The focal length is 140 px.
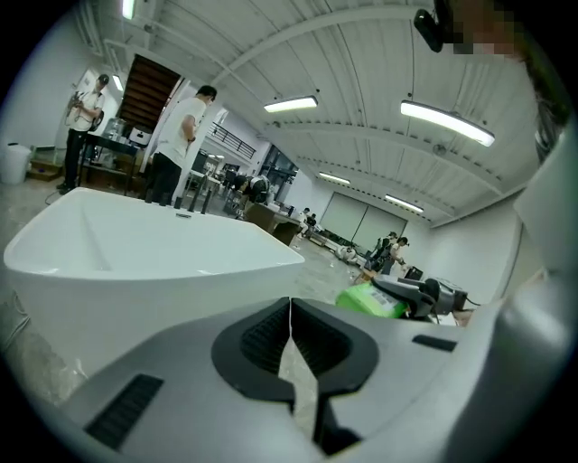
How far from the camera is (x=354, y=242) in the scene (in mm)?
5299

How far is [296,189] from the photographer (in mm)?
5689

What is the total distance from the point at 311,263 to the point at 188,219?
2638 mm

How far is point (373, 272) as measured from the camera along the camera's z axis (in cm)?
263.5

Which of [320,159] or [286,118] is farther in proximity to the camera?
[320,159]

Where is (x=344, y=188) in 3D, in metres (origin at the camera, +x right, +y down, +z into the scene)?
(2.345, -1.814, 5.332)

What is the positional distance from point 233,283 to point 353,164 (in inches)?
172.79

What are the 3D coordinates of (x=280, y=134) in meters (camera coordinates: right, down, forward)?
(-0.242, -3.007, 3.684)

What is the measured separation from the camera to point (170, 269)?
33.7 centimetres

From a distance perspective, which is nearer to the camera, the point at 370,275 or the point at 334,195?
the point at 370,275

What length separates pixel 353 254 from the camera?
481.1 cm

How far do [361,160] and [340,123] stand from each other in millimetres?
1362

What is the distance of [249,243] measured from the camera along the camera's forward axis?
88.0 centimetres

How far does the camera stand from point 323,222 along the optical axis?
227.18 inches

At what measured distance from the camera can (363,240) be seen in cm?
512.6

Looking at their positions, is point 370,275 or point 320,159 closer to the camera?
point 370,275

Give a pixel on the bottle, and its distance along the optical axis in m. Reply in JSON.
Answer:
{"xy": [370, 301], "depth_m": 0.161}

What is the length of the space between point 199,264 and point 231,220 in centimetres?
83.9
